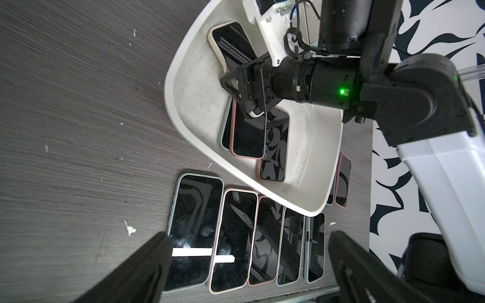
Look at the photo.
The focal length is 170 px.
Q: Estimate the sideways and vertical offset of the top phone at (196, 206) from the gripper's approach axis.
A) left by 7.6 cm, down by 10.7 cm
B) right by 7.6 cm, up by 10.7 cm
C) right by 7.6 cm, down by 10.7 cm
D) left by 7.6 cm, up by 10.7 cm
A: A
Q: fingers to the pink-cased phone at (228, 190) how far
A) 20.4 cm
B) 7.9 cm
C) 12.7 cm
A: A
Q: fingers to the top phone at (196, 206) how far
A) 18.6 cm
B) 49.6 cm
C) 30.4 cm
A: A
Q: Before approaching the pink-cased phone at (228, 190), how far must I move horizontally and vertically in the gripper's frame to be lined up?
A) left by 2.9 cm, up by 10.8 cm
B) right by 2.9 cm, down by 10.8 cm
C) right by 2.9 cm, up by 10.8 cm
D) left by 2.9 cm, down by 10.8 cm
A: D
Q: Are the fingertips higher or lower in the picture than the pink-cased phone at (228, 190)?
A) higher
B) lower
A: B
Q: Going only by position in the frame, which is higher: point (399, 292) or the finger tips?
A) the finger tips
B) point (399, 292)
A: A
